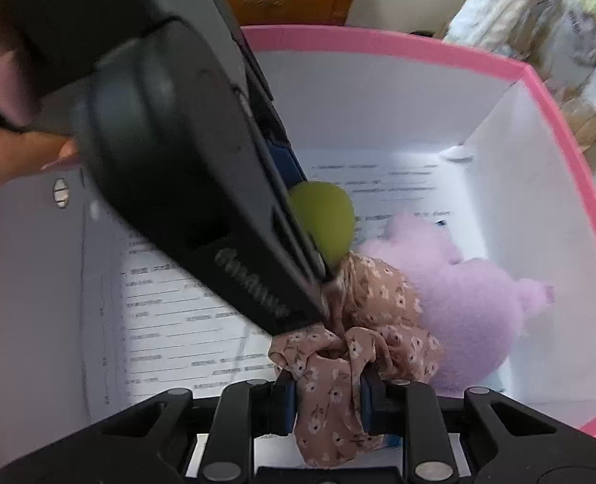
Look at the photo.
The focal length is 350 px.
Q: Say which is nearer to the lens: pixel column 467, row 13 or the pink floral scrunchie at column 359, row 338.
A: The pink floral scrunchie at column 359, row 338.
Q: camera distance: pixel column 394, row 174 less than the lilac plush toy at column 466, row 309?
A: Nope.
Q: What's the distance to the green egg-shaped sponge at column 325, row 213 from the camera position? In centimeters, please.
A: Around 16.4 centimeters.
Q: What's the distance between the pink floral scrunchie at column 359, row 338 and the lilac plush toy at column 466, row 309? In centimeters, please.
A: Around 7.9 centimeters.
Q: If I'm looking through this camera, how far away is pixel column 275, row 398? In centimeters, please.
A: Around 9.6 centimeters.
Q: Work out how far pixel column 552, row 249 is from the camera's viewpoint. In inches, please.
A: Around 6.7 inches.
